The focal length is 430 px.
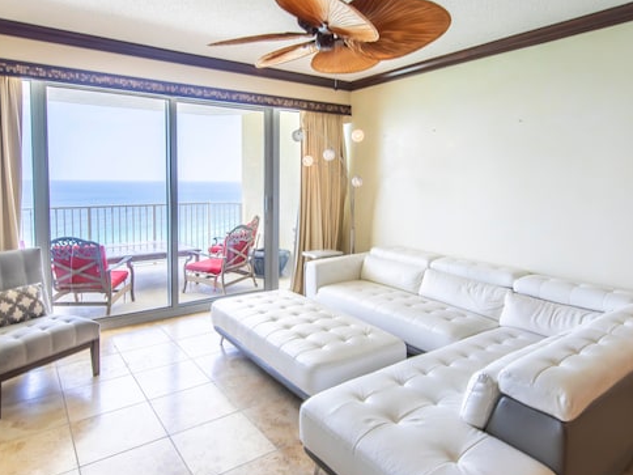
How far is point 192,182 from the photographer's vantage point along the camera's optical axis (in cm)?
484

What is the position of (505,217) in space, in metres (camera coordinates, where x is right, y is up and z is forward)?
(1.60, 0.17, 3.75)

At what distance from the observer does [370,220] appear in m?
5.15

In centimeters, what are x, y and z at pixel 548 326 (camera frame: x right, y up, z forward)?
(153, -59, 291)

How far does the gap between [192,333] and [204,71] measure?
8.30 feet

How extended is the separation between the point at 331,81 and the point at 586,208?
3.04 meters

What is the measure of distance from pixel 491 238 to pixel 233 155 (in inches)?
123

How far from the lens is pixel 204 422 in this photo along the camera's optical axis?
100 inches

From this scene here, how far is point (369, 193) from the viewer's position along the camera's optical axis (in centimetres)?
515

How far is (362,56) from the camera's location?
258 cm

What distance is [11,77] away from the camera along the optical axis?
3.25 m

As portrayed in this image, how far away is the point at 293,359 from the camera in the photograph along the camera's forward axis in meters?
2.59

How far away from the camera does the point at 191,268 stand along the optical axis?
495 centimetres

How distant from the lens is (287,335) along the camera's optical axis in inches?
112

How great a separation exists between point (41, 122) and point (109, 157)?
35.0 inches

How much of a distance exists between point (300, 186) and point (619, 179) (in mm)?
3086

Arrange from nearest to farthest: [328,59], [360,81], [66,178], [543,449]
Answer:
[543,449], [328,59], [66,178], [360,81]

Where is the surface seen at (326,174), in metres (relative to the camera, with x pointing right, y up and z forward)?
(0.11, 0.76, 5.27)

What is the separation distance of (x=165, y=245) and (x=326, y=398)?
117 inches

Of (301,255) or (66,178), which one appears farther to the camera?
(301,255)

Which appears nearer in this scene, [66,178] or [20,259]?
[20,259]

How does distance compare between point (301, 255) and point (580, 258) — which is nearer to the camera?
point (580, 258)

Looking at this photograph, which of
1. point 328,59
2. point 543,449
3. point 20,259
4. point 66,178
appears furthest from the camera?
point 66,178
